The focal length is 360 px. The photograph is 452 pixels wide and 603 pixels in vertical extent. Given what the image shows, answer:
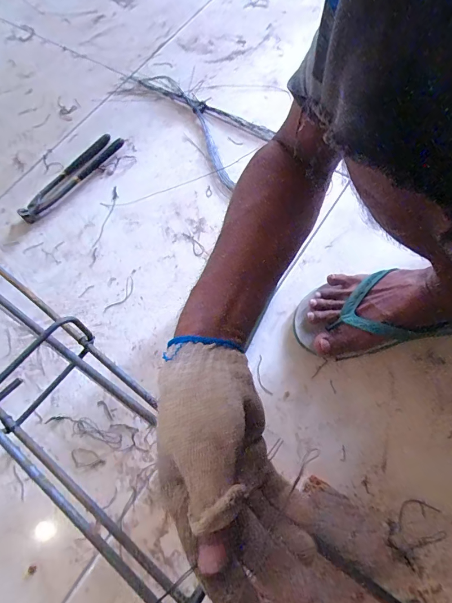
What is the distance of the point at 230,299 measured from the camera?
299 millimetres

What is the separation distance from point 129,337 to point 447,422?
0.44 metres

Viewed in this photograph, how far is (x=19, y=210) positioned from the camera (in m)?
0.55

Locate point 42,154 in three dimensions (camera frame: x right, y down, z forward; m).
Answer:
(-0.316, -0.254, 0.614)

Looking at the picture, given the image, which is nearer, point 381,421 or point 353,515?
point 353,515

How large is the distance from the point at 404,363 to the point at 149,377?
1.142ft

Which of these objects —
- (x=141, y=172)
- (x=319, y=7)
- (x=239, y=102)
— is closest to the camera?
(x=141, y=172)

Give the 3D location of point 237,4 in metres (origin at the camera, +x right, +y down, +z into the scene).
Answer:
(0.026, -0.679, 0.813)

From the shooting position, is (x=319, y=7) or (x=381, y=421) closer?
(x=381, y=421)

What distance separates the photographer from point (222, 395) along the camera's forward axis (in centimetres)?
23.4

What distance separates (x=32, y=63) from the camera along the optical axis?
651 millimetres

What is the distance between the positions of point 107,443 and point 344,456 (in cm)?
30.1

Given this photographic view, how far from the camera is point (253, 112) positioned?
684mm

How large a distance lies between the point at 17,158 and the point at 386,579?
0.79 m

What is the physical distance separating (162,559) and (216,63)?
84.9 cm

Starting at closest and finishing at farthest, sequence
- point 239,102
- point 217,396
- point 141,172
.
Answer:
1. point 217,396
2. point 141,172
3. point 239,102

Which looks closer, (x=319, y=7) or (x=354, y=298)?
(x=354, y=298)

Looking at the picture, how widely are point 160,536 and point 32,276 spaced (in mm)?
399

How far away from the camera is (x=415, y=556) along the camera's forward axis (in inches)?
15.69

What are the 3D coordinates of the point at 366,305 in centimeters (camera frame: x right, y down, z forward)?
(18.7, 0.6, 47.4)

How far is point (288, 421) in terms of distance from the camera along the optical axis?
464 mm

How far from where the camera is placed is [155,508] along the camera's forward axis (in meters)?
0.43

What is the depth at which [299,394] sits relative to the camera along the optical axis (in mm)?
476
